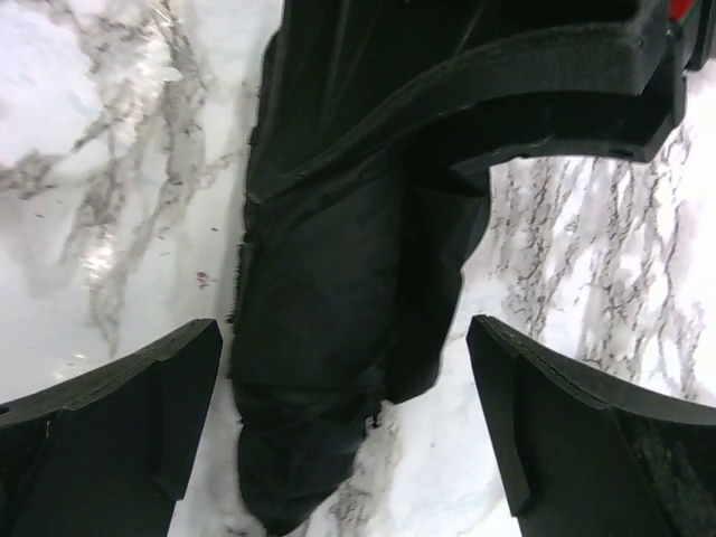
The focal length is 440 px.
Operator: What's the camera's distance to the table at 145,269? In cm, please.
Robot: 17.7
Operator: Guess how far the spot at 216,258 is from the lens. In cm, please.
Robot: 18.4
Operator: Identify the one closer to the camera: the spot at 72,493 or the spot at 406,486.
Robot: spot at 72,493
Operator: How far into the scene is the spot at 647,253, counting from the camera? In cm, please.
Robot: 24.3
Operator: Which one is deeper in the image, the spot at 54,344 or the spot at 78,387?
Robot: spot at 54,344
